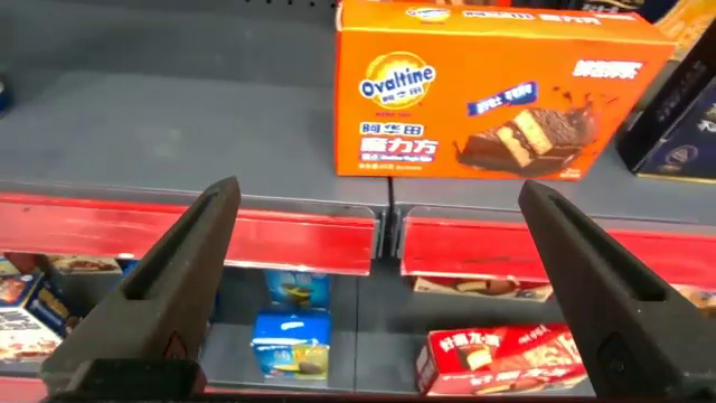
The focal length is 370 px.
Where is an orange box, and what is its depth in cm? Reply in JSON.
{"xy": [491, 95], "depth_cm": 20.9}
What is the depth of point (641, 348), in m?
0.071
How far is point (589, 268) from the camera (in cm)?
8.8
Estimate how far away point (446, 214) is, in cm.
23.7
